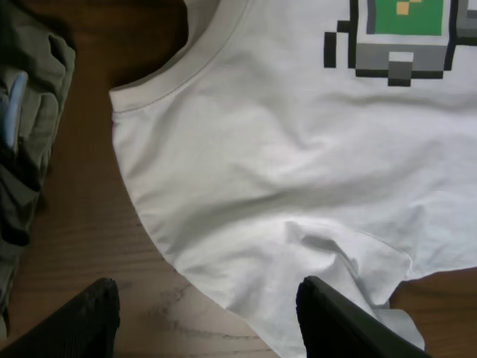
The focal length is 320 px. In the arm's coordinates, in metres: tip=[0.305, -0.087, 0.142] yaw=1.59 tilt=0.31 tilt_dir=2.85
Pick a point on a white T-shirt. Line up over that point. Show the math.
White T-shirt: at (320, 143)
Where the gripper would land: (188, 191)
Gap right in the image ≈ 0.101 m
Gap up in the image ≈ 0.037 m
Image right, in the arm's axes = (cos(yaw), sin(yaw)) = (cos(1.59), sin(1.59)) = (-0.019, 1.000)
Image up, in the arm's axes = (-sin(yaw), cos(yaw)) = (-1.000, -0.019)
Move = gap right × image right + gap up × image up = 0.101 × (-0.019, 1.000) + 0.037 × (-1.000, -0.019) = (-0.039, 0.100) m
New position = tip + move = (0.305, -0.087) + (-0.039, 0.100) = (0.266, 0.013) m
Length of the move = √((-0.039)² + 0.100²) = 0.107 m
Lined up before moving (within 0.02 m)? 0.107 ≥ 0.02, so no
